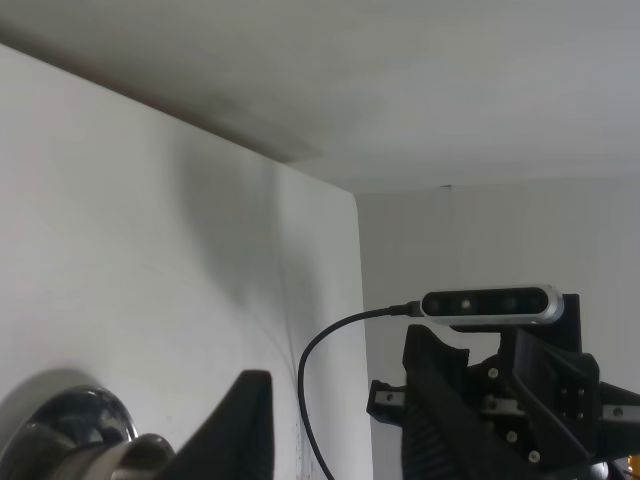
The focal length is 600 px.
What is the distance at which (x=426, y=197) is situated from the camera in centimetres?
83.9

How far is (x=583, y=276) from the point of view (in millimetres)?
794

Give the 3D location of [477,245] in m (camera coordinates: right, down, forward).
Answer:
(0.207, 0.003, 0.825)

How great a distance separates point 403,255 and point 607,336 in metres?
0.28

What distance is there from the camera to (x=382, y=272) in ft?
2.80

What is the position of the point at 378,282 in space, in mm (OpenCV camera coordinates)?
(76, 56, 853)

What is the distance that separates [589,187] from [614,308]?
0.521ft

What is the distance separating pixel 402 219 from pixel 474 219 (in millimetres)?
97

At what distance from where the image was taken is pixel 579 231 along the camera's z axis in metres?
0.80

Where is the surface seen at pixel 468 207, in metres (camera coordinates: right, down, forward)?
(0.196, -0.049, 0.828)

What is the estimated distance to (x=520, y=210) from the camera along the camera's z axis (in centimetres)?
81.5

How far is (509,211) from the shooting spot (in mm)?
818

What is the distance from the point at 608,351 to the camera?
778mm

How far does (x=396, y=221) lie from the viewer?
0.85 m

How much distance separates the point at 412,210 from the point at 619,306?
290 millimetres

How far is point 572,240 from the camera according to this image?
0.80 meters
